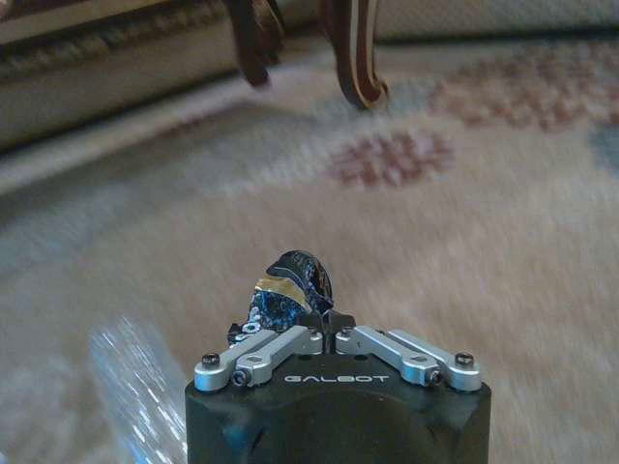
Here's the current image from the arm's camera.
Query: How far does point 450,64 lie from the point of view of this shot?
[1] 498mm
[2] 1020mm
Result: 2
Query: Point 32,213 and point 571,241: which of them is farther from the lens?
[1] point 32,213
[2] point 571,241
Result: 1
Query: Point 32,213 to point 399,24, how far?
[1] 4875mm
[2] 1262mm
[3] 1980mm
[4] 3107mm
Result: 2
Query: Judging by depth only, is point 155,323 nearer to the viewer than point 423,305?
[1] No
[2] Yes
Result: 1
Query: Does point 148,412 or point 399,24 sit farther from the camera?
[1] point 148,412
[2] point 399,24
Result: 2
